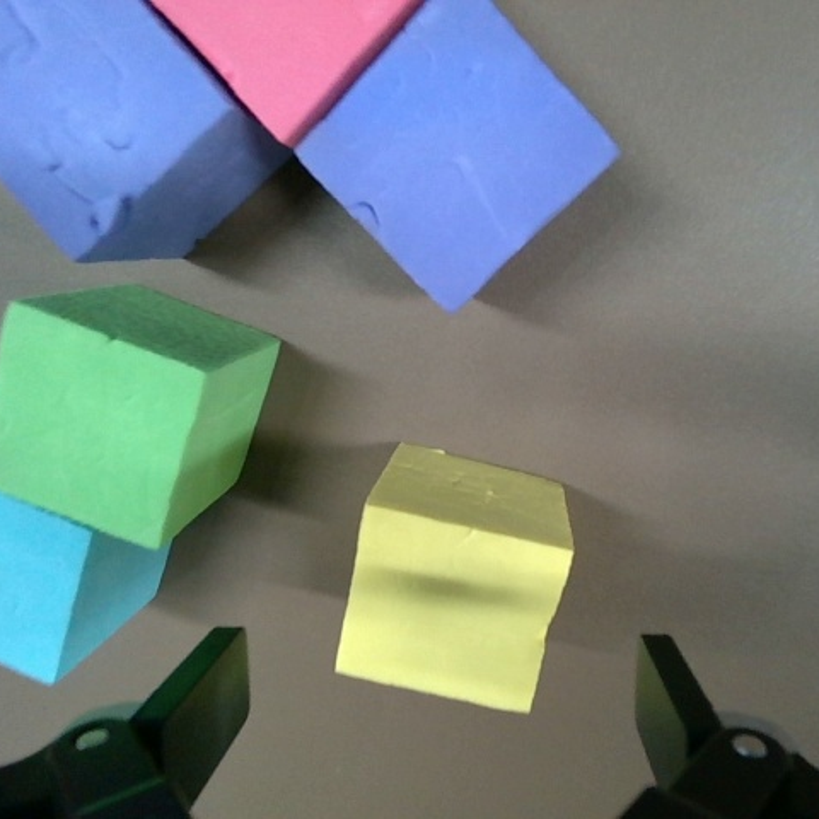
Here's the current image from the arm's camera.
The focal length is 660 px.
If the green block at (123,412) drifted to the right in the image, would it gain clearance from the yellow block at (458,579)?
No
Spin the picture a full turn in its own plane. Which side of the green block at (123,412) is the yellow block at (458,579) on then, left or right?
Right
